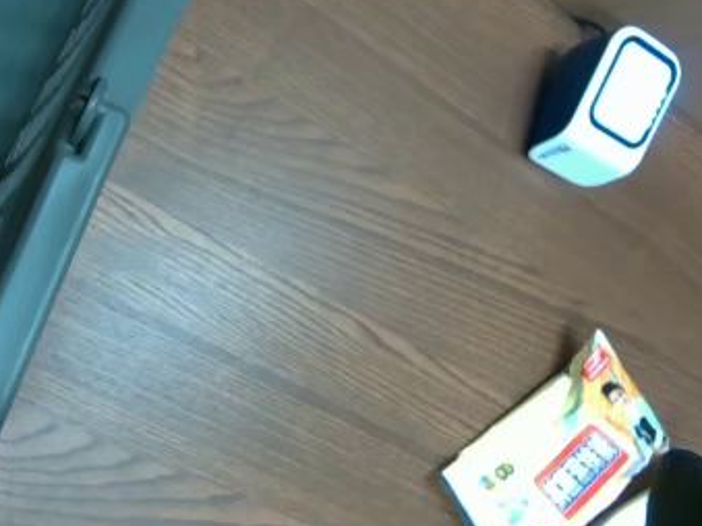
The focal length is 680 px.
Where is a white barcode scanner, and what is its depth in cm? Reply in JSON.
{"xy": [613, 81], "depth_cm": 57.5}
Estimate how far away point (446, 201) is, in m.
0.590
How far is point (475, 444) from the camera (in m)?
0.578
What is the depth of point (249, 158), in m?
0.516
